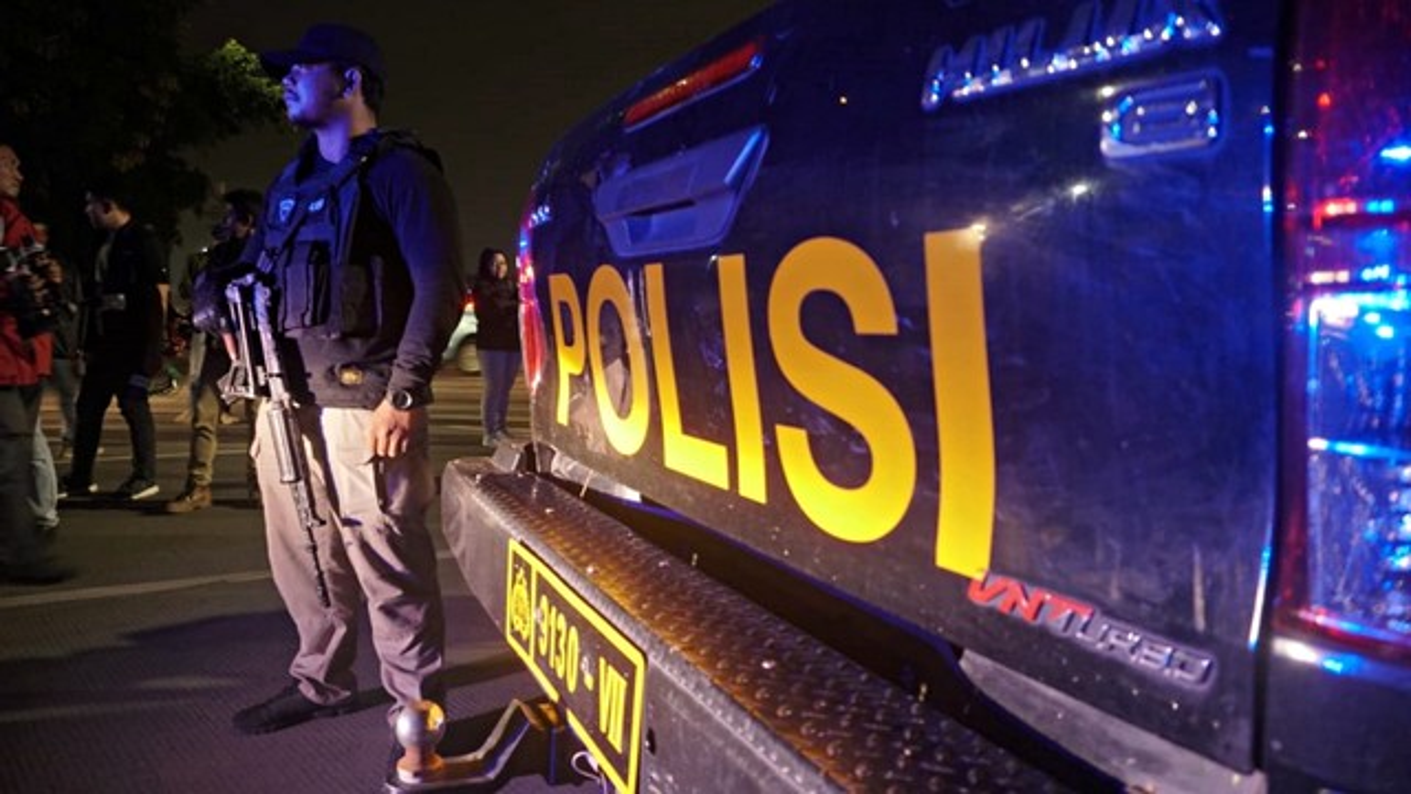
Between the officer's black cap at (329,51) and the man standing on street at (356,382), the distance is 0.84 m.
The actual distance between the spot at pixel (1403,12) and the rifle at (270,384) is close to 2.82 m.
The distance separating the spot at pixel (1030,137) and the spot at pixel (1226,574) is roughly 0.69 m.
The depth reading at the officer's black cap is 3.67 m.
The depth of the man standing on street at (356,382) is 3.61 m.
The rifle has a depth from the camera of 3.76 m.
